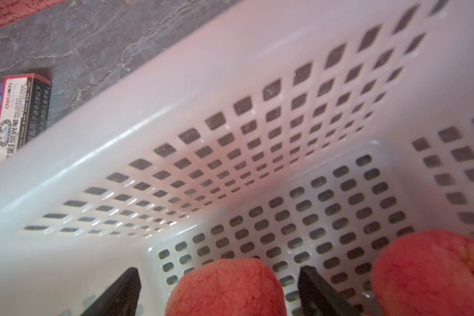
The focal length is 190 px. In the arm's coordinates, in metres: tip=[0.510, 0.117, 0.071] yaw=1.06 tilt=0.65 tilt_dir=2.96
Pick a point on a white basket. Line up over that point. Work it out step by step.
White basket: at (181, 175)
Going straight down, the gripper lands at: (218, 277)
Error right in the picture: about -0.014 m
Error up in the picture: about 0.047 m
Picture right, in the arm's axes = (cos(yaw), sin(yaw)) = (cos(1.06), sin(1.06)) = (0.489, 0.872)
Picture up, in the arm's axes = (-sin(yaw), cos(yaw)) = (-0.872, 0.489)
Move = error right * picture right + error up * picture up = -0.014 * (0.489, 0.872) + 0.047 * (-0.872, 0.489) = (-0.048, 0.011) m
Target = tip + move = (0.510, 0.117) + (-0.048, 0.011) = (0.462, 0.128) m
Distance to move = sqrt((-0.048)^2 + 0.011^2) = 0.049 m
Lined up to begin with (within 0.02 m)? 0.049 >= 0.02, so no
